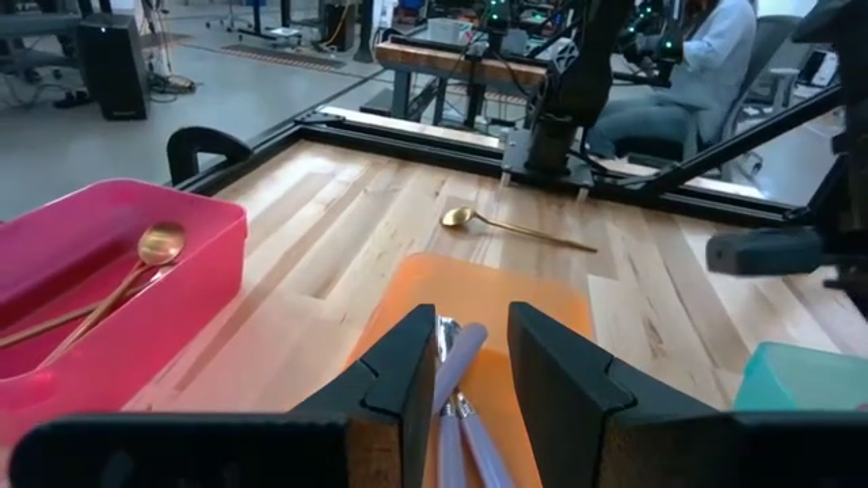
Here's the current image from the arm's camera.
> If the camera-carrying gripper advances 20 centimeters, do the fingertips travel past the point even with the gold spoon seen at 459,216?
No
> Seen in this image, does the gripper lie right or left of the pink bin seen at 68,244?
Right
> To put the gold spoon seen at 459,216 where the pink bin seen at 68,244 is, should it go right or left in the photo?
Left
